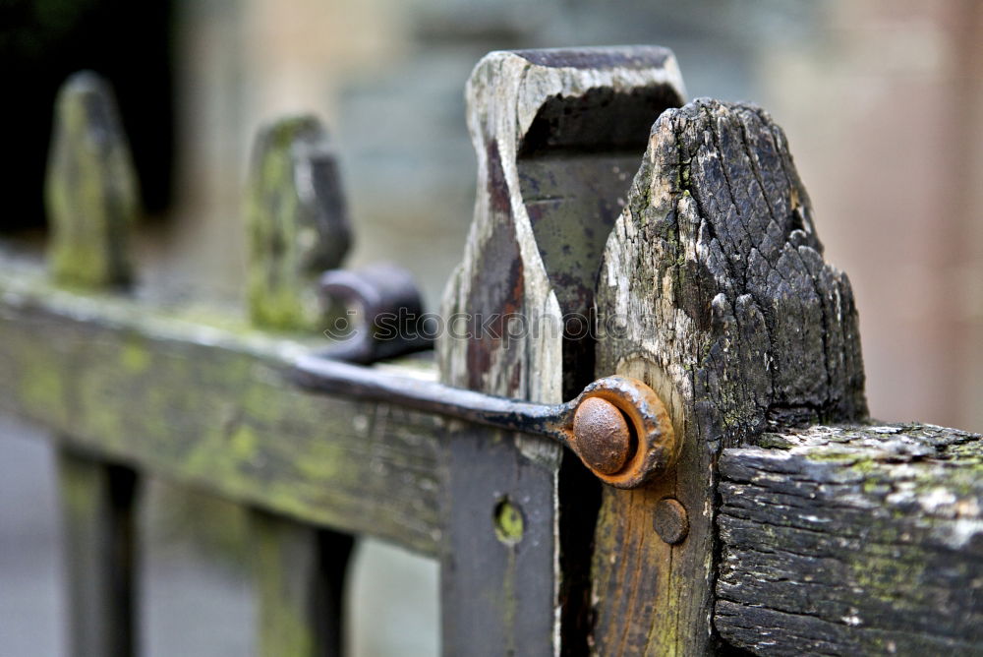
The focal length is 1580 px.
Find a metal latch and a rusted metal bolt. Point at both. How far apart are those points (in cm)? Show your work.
Metal latch: at (578, 425), depth ≈ 50.1 cm
Rusted metal bolt: at (602, 435), depth ≈ 49.4 cm
Difference in the image plane ≈ 0.7 cm
Depth difference = 50.1 − 49.4 = 0.7 cm
Total distance = √(difference in the image plane² + depth difference²) = √(0.7² + 0.7²) = 1.0 cm
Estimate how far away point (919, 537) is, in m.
0.459
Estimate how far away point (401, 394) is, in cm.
57.0
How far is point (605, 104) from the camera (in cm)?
53.7
